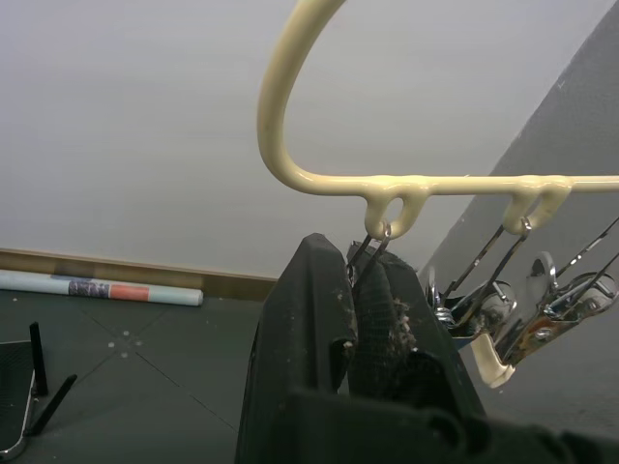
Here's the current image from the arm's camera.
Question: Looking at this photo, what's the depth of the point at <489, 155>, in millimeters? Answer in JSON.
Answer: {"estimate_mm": 817}

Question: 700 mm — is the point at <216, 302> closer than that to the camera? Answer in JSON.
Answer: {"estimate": false}

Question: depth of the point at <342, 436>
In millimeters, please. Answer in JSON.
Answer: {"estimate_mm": 47}

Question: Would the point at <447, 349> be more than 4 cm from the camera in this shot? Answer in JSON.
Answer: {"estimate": true}

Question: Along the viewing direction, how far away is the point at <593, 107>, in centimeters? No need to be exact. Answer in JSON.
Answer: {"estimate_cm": 69}

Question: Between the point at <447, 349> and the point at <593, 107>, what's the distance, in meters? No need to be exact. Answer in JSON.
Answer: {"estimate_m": 0.83}

